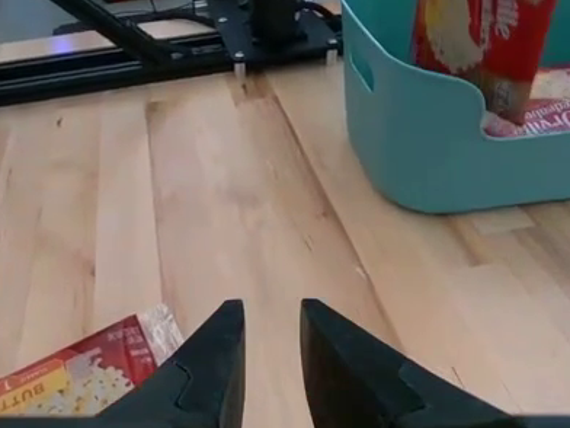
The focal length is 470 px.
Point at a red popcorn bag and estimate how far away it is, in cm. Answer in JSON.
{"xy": [486, 9], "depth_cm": 28.2}
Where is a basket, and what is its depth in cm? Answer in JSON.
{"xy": [447, 169], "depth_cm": 31.3}
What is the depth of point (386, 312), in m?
0.294
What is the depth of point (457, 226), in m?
0.342
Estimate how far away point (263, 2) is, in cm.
50.6
